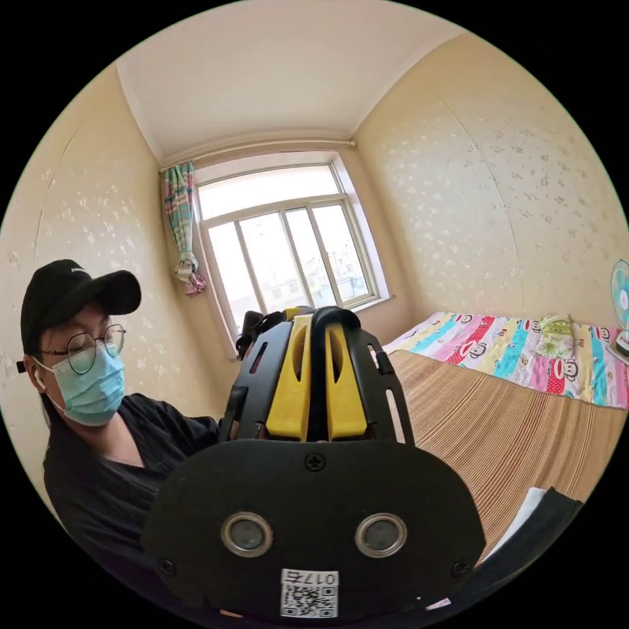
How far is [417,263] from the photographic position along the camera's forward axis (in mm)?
1702

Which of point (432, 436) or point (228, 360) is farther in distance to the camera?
point (228, 360)

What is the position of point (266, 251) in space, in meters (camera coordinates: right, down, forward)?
(-0.504, -0.704, 1.742)

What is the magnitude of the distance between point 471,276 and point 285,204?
1.93 m

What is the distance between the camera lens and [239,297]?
1683 mm

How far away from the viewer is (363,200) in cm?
177.2

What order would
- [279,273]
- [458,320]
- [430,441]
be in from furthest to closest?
[279,273], [458,320], [430,441]

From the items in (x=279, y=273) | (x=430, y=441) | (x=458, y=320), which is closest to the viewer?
(x=430, y=441)

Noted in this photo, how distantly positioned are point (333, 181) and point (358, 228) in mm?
706

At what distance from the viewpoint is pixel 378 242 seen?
1.84m

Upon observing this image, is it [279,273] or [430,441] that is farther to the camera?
[279,273]

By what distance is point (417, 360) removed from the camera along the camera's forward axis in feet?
3.51

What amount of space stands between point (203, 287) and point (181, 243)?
0.43m

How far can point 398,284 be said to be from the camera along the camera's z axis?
1.94m

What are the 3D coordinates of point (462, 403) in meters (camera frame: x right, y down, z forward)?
(0.643, 0.357, 0.599)

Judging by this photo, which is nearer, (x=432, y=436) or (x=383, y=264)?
(x=432, y=436)

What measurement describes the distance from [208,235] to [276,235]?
694mm

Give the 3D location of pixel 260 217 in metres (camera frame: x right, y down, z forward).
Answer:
(-0.585, -1.087, 1.700)

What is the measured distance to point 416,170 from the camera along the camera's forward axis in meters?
1.19

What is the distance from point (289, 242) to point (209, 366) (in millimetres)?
1446

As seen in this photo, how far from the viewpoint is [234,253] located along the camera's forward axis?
5.401 feet

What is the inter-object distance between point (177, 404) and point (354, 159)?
114.78 inches

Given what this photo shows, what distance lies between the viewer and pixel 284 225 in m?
1.75
